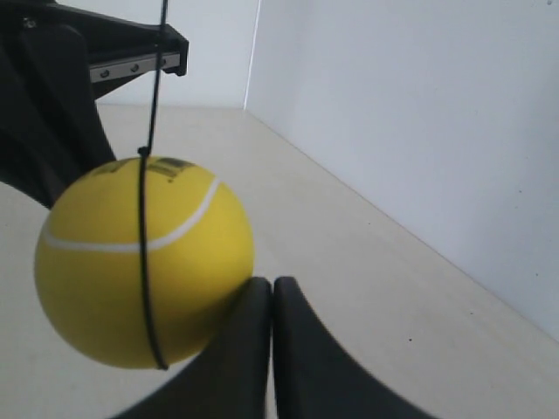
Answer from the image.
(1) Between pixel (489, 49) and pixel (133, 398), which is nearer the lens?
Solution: pixel (133, 398)
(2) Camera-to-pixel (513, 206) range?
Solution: 41.9 centimeters
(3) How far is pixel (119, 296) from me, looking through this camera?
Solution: 9.3 centimeters
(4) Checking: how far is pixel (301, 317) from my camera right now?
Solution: 9.2 centimeters
